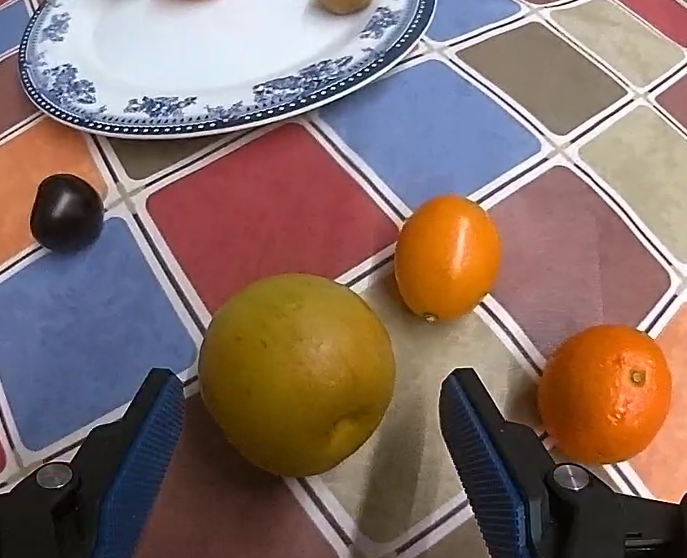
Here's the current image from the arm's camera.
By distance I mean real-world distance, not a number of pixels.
How far would I have to move to get from the point at (676,159) to the point at (487,318) in a straight line?

About 13.2 centimeters.

Could you estimate how far the point at (42,248) is from the camera?

Looks like 16.3 centimeters.

What is the true 3D distance from the point at (682,465) to the point at (382,204)?

Just about 14.1 centimeters.

For my depth test, please say which of the point at (382,204) and the point at (215,462) is the farther object.

The point at (382,204) is deeper.

